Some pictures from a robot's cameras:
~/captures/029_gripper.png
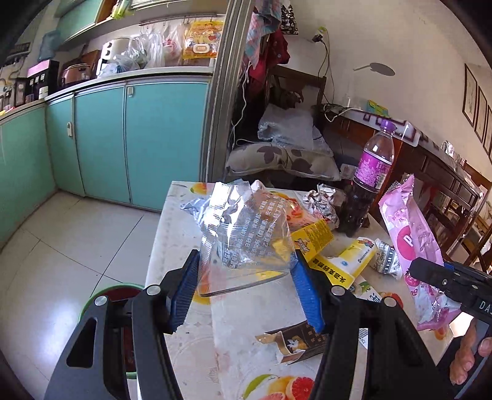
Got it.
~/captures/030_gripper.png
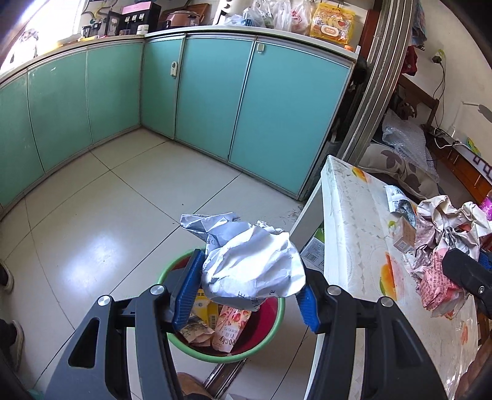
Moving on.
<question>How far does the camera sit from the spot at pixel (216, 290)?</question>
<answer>Roughly 88 mm</answer>
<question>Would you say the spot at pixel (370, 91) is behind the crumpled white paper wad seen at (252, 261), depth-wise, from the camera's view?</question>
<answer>Yes</answer>
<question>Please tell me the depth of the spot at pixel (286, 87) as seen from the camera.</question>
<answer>Roughly 651 mm</answer>
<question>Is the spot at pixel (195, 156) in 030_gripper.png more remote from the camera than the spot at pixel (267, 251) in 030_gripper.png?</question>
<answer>Yes</answer>
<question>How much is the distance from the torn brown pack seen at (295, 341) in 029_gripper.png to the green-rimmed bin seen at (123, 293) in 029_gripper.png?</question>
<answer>Roughly 435 mm</answer>
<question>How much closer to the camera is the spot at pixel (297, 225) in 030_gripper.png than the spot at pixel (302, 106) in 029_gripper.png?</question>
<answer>596 mm</answer>
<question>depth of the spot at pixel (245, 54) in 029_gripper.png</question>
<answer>Roughly 500 mm</answer>
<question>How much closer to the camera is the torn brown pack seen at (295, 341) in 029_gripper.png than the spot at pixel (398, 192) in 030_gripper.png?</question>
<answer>113 mm</answer>
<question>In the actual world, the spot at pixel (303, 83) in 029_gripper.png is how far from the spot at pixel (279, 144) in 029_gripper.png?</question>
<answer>Roughly 626 mm</answer>
